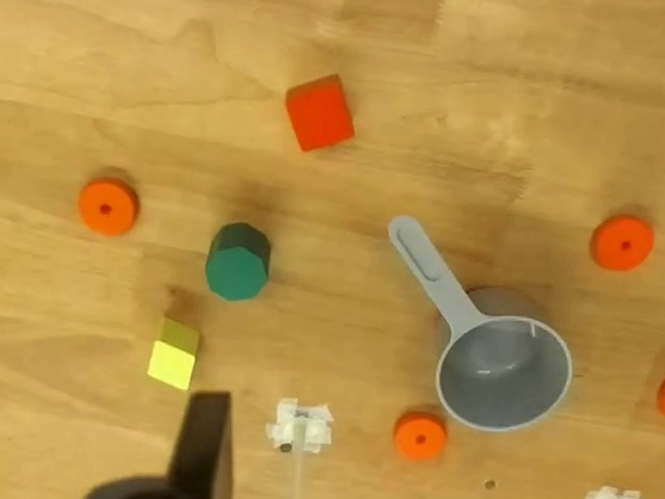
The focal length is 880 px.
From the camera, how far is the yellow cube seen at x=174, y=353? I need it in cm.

57

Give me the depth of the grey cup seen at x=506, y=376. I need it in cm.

61

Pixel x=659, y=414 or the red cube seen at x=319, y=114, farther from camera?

pixel x=659, y=414

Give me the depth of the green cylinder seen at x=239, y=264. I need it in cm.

53

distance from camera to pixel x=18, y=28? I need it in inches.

20

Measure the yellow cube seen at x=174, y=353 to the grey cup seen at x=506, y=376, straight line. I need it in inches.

9

